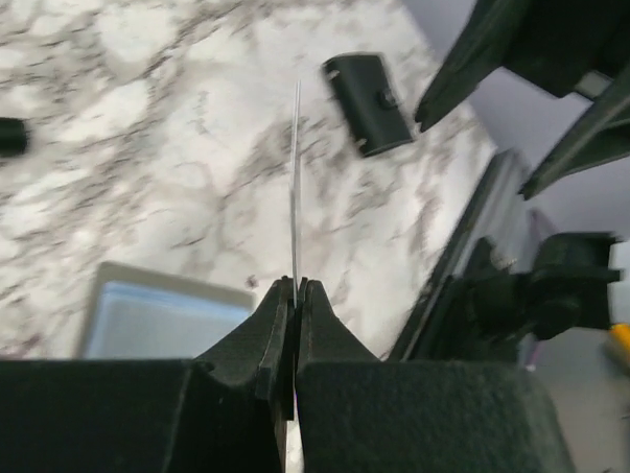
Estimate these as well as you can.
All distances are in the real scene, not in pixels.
d(point (x=461, y=270), point (x=390, y=99)): 0.206 m
d(point (x=626, y=436), point (x=485, y=117)): 0.542 m
d(point (x=520, y=170), point (x=388, y=235)): 0.348 m
point (x=390, y=99) distance to camera: 0.424 m
point (x=520, y=170) or point (x=388, y=235) nearer camera: Point (x=388, y=235)
